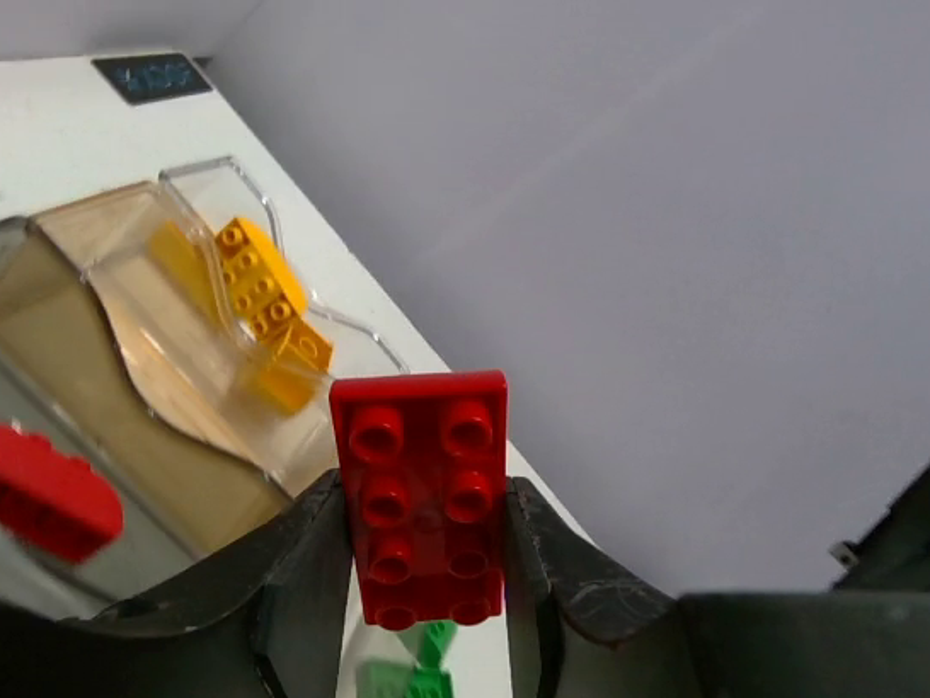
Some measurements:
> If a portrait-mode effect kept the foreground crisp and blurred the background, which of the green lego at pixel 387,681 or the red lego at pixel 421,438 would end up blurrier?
the green lego
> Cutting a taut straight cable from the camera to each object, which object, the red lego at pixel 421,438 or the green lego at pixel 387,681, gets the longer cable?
the green lego
